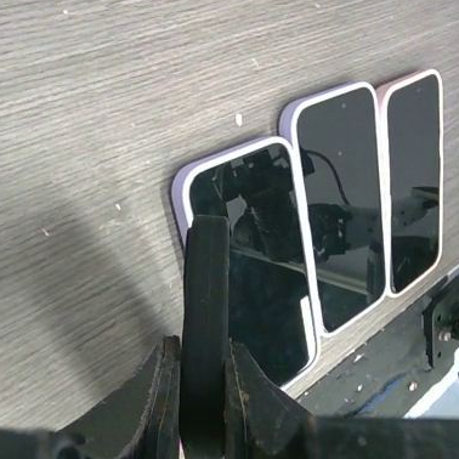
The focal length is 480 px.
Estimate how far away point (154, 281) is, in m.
0.234
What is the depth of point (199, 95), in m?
0.224
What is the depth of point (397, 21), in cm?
29.9
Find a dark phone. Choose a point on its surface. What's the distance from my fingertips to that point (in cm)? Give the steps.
Where the fingertips would meet: at (200, 345), depth ≈ 14.9 cm
Dark phone: at (413, 113), depth ≈ 31.3 cm
Ahead = object depth - fingertip depth = 31.3 - 14.9 = 16.4 cm
Right of the fingertips ≈ 13.7 cm
Down from the fingertips ≈ -13.3 cm
Straight-line distance = sqrt(ahead^2 + right^2 + down^2) = sqrt(16.4^2 + 13.7^2 + (-13.3)^2) = 25.2 cm
